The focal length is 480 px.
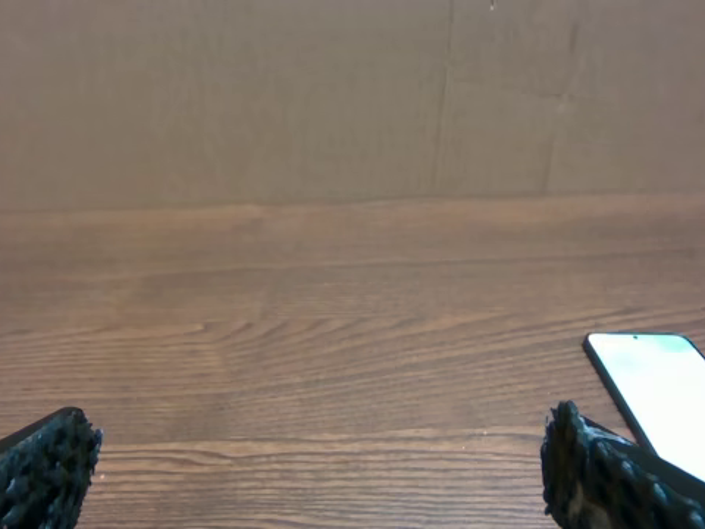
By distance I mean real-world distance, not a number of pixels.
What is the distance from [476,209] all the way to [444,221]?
0.056 metres

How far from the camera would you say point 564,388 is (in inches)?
13.31

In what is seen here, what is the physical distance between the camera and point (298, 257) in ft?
1.622

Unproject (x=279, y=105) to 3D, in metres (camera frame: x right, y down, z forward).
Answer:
(-0.087, -0.190, 0.564)

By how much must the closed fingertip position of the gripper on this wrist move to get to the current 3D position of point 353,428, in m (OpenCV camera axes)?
(0.006, 0.071, 0.210)

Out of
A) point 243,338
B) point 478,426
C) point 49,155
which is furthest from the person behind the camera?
point 49,155

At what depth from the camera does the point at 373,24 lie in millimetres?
532

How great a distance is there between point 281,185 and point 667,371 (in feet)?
1.471

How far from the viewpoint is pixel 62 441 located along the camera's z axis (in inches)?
3.30

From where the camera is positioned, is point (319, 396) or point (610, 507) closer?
point (610, 507)

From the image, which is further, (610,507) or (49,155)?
(49,155)

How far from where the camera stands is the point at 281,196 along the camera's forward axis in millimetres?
619

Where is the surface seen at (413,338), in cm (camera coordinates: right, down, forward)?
(4.8, 5.9, 38.4)

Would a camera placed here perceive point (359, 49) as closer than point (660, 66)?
Yes

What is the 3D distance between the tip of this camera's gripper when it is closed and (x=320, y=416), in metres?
0.228

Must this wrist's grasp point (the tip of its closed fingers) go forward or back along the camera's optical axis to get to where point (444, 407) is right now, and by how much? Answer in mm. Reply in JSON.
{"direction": "forward", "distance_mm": 226}

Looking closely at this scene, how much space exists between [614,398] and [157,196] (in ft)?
1.776

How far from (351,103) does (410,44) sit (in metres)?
0.092

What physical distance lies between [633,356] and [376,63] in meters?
0.398

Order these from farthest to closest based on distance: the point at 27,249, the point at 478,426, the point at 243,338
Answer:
the point at 27,249 > the point at 243,338 > the point at 478,426

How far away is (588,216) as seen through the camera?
1.905 feet

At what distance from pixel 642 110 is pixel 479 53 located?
222mm

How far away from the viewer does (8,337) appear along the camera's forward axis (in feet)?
1.241

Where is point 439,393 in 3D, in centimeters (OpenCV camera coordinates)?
(6.0, 8.9, 33.3)

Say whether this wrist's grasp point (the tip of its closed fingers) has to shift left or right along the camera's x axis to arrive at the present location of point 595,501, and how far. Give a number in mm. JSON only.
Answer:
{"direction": "right", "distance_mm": 48}

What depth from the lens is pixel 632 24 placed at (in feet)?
1.820

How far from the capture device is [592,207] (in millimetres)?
602
